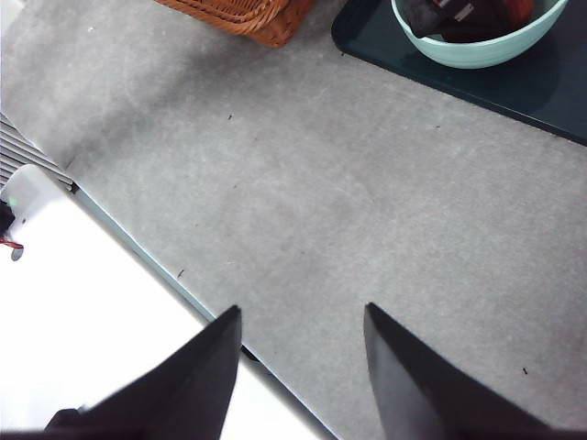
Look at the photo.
Q1. Which direction and how far sideways to align the fingertips with the bowl located at (x=477, y=50)? In millimetres, please. Answer in JSON. Use signs: + is right.
A1. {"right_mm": 115}

Q2. Tell me the along-axis distance from the gripper's tips to the bowl located at (x=477, y=50). In millimetres, please. Answer in JSON.
A2. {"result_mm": 189}

